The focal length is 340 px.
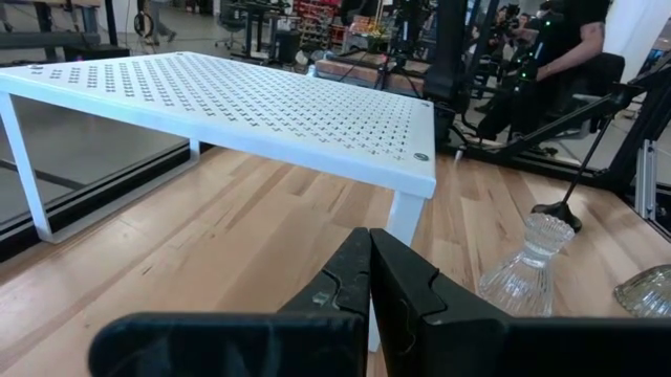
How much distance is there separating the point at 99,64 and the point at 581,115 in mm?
749

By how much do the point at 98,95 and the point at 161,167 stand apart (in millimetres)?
249

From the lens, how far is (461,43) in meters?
0.612

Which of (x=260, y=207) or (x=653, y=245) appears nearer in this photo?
(x=260, y=207)

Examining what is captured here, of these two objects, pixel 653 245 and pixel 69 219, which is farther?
pixel 653 245

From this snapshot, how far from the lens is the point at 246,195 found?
439 millimetres

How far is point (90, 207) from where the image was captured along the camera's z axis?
0.358 m

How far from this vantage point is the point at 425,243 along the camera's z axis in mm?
405

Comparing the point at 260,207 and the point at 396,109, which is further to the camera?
the point at 260,207

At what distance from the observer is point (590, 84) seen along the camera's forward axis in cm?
274.6

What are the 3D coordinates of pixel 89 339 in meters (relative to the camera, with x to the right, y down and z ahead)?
(-0.174, 0.104, 0.235)

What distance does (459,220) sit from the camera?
0.468 meters

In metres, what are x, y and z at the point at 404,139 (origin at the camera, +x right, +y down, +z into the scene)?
(0.048, -0.037, 0.243)

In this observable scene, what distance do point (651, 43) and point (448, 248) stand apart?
456.4 cm

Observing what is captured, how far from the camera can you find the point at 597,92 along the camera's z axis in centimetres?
275.2

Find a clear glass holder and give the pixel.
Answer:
(523, 274)

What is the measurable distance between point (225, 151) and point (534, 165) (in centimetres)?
59.5

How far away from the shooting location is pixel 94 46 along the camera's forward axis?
9.459 ft
